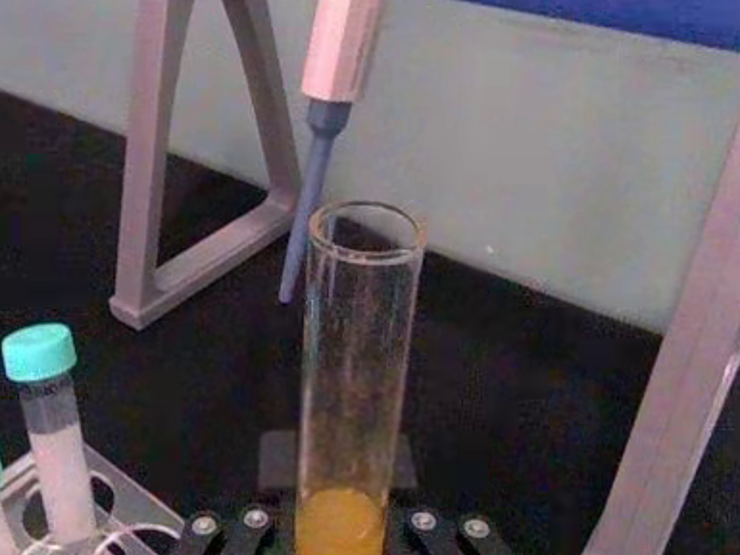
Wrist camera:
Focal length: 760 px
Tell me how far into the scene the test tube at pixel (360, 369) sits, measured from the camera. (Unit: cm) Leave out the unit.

11.7

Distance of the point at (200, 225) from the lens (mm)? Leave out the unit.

530

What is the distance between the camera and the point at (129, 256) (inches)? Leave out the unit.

16.6

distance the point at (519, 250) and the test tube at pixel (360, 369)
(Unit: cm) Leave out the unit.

38.1

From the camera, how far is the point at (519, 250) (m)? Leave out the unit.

0.484

